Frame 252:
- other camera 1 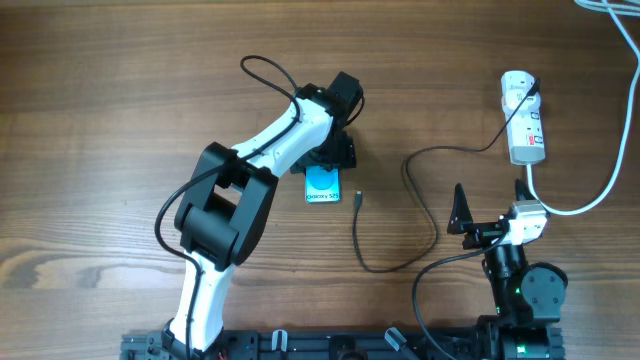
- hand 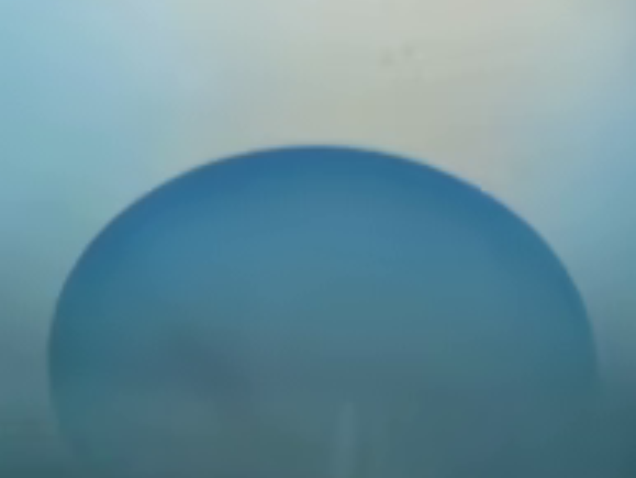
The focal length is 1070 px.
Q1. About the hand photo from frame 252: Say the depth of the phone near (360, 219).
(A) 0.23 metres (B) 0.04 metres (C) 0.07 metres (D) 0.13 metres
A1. C

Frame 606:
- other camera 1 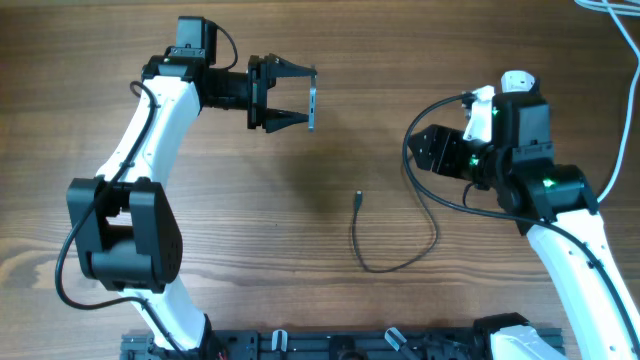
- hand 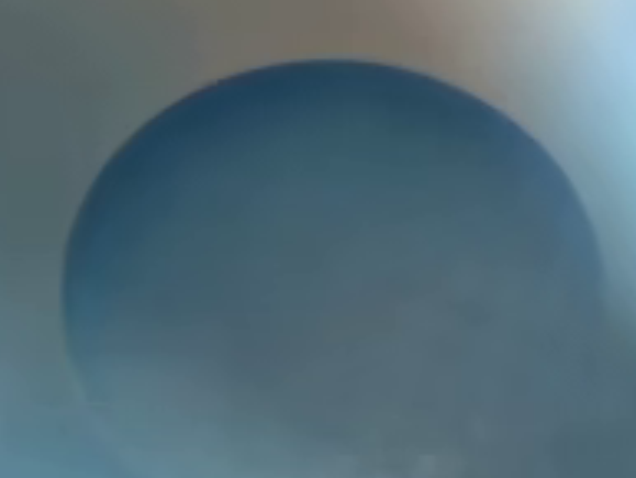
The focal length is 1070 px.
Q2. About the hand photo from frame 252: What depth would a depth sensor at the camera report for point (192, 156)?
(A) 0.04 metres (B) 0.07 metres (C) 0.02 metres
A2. B

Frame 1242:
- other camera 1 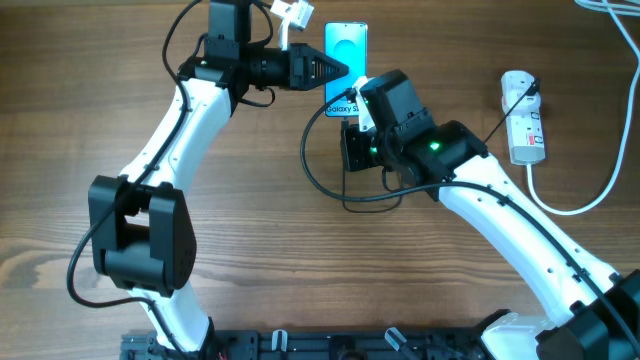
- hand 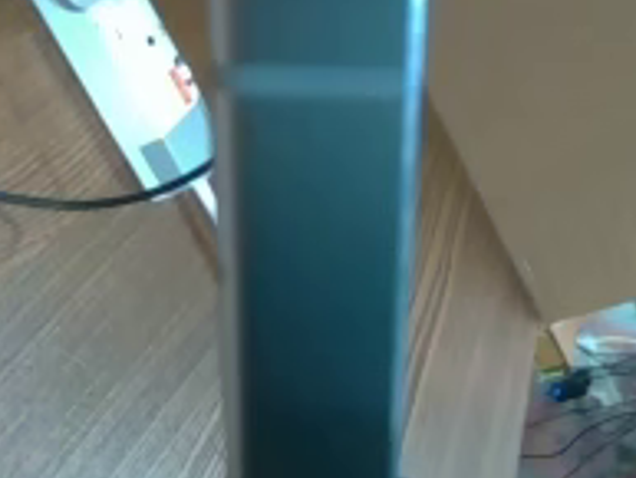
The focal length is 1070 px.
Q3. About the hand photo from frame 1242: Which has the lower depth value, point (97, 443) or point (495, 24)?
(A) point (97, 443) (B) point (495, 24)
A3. A

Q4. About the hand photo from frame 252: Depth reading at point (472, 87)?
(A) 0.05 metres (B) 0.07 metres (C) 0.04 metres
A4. B

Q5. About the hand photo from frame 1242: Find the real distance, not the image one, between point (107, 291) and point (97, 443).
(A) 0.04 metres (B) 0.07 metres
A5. B

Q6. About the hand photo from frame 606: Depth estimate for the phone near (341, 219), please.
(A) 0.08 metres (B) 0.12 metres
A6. A

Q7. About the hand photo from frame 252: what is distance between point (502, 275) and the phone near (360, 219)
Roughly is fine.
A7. 0.01 metres

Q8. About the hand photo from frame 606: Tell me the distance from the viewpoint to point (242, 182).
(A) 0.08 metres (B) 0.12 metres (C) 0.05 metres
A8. A

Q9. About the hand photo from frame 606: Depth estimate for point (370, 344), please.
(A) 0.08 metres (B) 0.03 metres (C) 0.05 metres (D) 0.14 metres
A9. A

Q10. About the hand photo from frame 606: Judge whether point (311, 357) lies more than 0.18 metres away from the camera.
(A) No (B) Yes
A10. A

